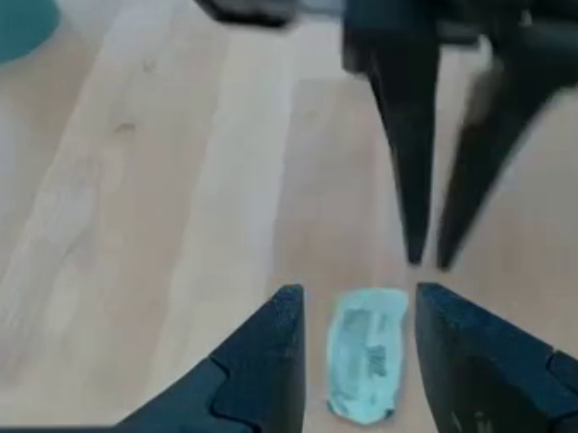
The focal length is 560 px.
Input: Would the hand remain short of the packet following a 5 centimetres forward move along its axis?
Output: Yes.
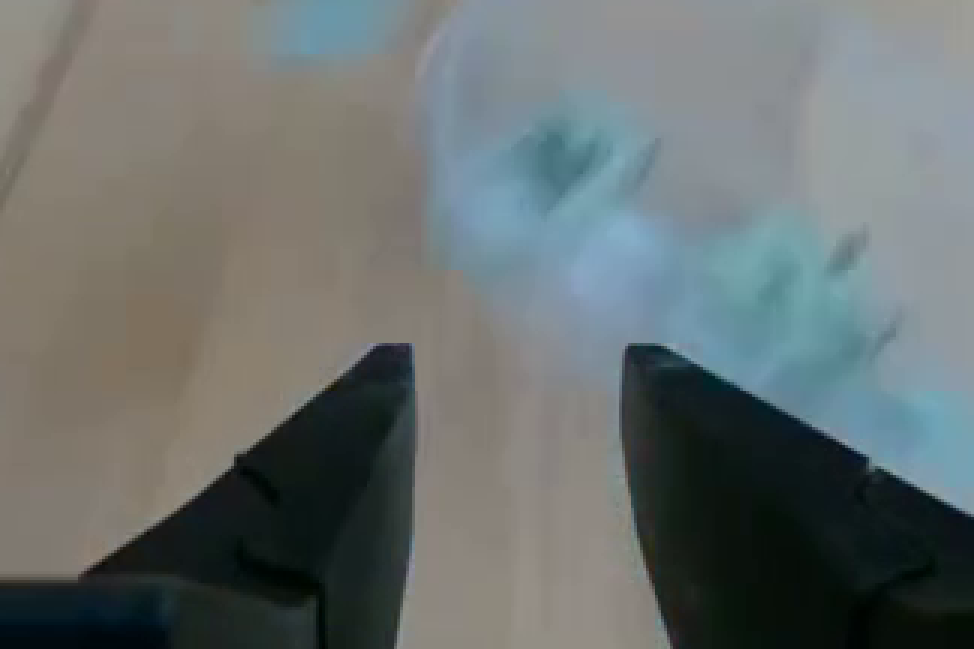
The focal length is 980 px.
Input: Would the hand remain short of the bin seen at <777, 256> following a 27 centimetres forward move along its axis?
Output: No.
